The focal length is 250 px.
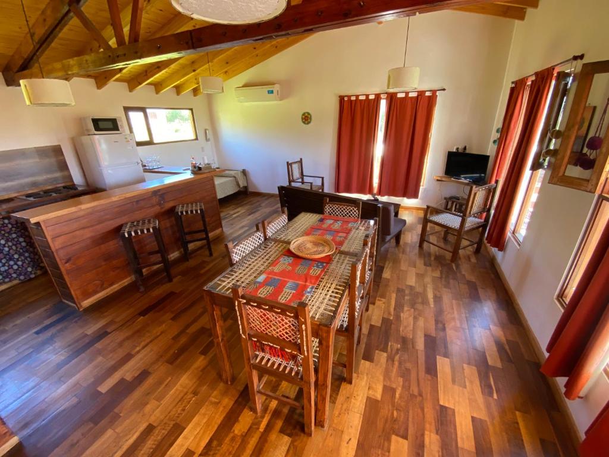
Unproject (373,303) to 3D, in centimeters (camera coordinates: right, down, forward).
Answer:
(68, 73, 246)

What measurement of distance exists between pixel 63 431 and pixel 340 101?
5.22m

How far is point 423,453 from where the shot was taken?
134 cm

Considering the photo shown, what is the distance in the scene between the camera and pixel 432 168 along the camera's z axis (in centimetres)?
456

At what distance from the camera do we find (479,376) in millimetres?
1731

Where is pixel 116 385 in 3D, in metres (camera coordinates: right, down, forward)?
(-1.27, 1.07, 1.71)

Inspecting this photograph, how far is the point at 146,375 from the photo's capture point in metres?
1.78

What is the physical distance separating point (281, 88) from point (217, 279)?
188 inches

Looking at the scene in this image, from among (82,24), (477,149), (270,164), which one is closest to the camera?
(82,24)

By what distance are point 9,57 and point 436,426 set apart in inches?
221

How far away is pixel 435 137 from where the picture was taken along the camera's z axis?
172 inches

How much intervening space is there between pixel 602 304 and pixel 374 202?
1869 millimetres

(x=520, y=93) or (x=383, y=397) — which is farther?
(x=520, y=93)

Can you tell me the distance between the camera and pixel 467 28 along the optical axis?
3.76m

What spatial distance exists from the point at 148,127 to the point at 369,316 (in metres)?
5.17

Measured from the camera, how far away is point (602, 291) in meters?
1.17

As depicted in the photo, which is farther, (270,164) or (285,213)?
(270,164)

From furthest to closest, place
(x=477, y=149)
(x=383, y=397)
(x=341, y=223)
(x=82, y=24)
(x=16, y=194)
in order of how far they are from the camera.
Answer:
(x=477, y=149), (x=16, y=194), (x=82, y=24), (x=341, y=223), (x=383, y=397)

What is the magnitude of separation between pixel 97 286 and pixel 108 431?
1551mm

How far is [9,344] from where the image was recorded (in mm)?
2070

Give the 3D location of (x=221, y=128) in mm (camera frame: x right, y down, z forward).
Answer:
(-2005, -2422, 6090)

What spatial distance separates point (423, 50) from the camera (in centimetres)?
402

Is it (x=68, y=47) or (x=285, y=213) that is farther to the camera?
(x=68, y=47)
